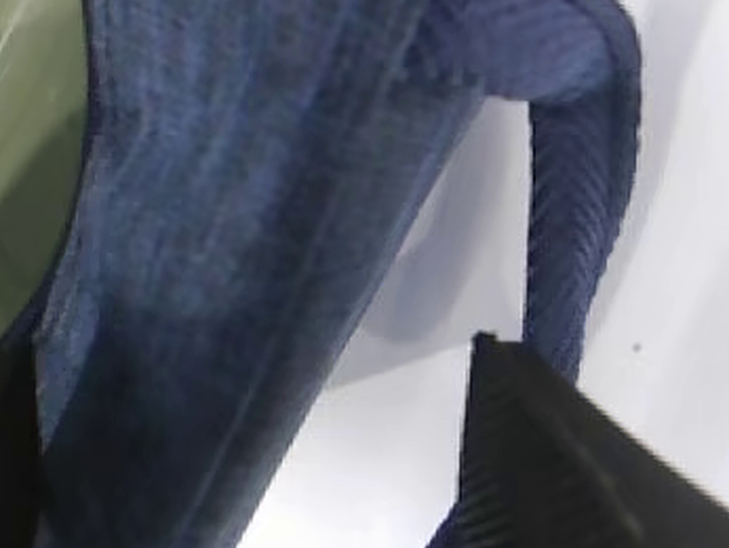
How much distance lies between pixel column 491, row 355 and pixel column 382, row 517, point to point?
Options: 3.7 centimetres | 15.4 centimetres | 7.5 centimetres | 1.8 centimetres
Answer: 15.4 centimetres
How much distance lies between pixel column 572, row 521 and pixel column 719, row 205, point to point?
Options: 29.7 centimetres | 60.6 centimetres | 7.1 centimetres | 14.6 centimetres
Answer: 14.6 centimetres
How much distance lies between pixel column 378, row 477 and pixel column 662, row 34, point to point?
Options: 26.8 centimetres | 12.3 centimetres | 5.6 centimetres
Answer: 12.3 centimetres
Quick sanity check: pixel column 378, row 477 more than 40 centimetres out from the camera?
Options: No | Yes
Answer: No
Quick one: depth of pixel column 660, row 157?
Options: 90.5 centimetres | 22.8 centimetres | 45.4 centimetres | 11.4 centimetres
Answer: 22.8 centimetres
